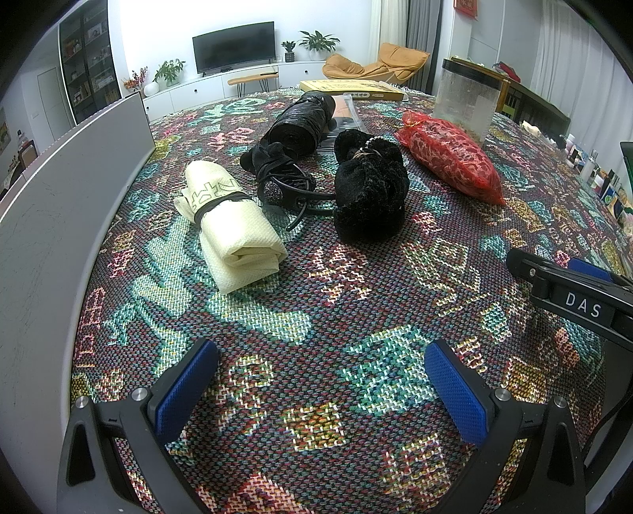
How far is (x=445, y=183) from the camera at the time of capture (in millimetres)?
200

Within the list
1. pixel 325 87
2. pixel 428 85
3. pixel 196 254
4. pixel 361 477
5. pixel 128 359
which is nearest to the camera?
pixel 361 477

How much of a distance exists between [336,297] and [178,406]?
0.309 feet

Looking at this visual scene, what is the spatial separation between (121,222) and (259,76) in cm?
252.8

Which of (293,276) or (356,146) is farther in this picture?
(356,146)

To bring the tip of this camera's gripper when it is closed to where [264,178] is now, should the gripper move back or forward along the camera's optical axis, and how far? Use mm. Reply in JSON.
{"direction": "forward", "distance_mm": 32}

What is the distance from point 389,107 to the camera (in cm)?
34.2

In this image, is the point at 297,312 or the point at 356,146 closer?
the point at 297,312

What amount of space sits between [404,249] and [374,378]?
84 mm

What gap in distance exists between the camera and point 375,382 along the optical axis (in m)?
0.103

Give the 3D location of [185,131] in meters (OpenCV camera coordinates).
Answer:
(-0.217, -0.227, 0.303)

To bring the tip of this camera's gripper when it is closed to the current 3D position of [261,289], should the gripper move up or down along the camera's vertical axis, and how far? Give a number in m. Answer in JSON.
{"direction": "up", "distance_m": 0.025}

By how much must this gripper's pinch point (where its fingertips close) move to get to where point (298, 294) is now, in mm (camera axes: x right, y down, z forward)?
(-11, -23, 1)

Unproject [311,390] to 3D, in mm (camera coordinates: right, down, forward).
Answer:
(-4, 54, 102)

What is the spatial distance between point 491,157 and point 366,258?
29.3 centimetres

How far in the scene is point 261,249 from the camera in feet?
0.392

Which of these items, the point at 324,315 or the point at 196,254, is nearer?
the point at 324,315

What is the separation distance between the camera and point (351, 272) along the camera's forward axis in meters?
0.141

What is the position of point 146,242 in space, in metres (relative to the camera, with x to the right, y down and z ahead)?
(-0.136, -0.023, 0.155)

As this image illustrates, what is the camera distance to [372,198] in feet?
0.411

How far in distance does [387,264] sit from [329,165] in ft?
0.389

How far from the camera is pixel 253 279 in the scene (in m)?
0.125

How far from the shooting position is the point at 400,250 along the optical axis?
0.150 metres

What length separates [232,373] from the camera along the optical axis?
0.105m

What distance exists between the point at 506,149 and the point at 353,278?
417mm

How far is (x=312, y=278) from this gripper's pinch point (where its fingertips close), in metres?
0.032

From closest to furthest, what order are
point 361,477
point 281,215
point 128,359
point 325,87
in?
point 361,477, point 128,359, point 281,215, point 325,87
